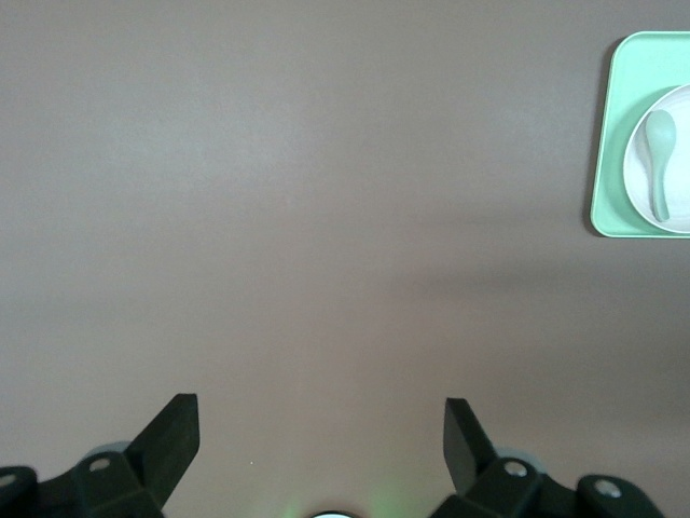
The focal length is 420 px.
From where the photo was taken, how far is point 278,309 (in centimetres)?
62.9

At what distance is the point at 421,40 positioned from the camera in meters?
0.548

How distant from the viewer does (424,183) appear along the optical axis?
58.7 centimetres

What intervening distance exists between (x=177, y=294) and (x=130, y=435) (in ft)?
0.855

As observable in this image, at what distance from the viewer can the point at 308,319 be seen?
2.072ft

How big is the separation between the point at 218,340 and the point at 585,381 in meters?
0.573

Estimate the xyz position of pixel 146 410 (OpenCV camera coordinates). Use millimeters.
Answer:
(-326, 237, 669)

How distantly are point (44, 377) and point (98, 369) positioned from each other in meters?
0.089

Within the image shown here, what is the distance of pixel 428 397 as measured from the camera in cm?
65.4

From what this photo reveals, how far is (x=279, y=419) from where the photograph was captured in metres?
0.669

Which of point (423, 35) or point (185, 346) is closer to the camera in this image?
point (423, 35)

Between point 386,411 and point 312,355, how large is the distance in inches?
5.90

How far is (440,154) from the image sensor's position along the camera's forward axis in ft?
1.898

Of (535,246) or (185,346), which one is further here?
(185,346)

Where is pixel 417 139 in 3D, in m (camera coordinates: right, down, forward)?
(0.096, -0.170, 0.575)

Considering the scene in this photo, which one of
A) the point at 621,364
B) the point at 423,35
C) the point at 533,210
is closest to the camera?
the point at 423,35

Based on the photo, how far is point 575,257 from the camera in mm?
605

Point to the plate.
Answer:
(681, 118)
